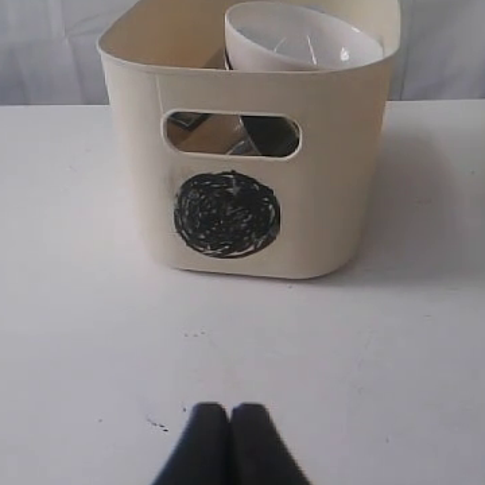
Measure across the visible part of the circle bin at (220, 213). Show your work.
Real size ≈ 15.6 cm
Opposite edges: (116, 130), (380, 130)
Size in the image = 380 - 116 = 264 px
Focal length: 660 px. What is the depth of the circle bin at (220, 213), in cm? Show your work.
Depth = focal length × real size / size in the image = 660 × 15.6 / 264 = 39.0 cm
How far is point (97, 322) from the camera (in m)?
0.407
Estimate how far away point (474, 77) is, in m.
0.743
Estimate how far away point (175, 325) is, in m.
0.403
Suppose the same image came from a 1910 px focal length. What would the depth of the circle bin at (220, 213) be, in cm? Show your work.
Depth = focal length × real size / size in the image = 1910 × 15.6 / 264 = 112.9 cm
